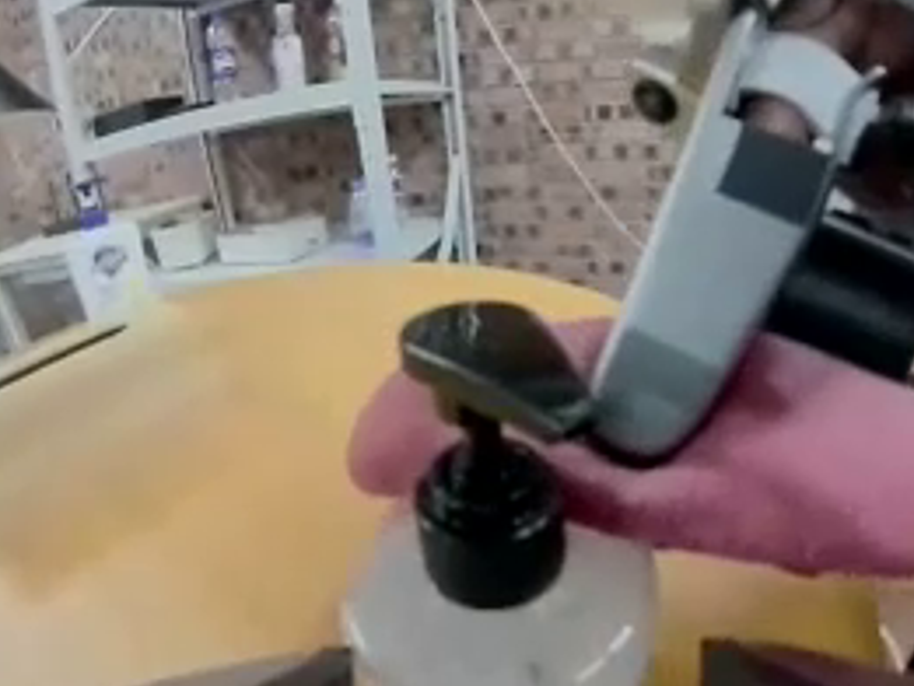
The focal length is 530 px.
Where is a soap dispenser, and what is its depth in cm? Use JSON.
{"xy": [499, 624], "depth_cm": 9.2}
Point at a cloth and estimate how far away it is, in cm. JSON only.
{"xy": [817, 470], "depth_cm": 9.5}
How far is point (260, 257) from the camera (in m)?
1.300
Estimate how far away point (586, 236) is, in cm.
160.4
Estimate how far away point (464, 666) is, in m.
0.089
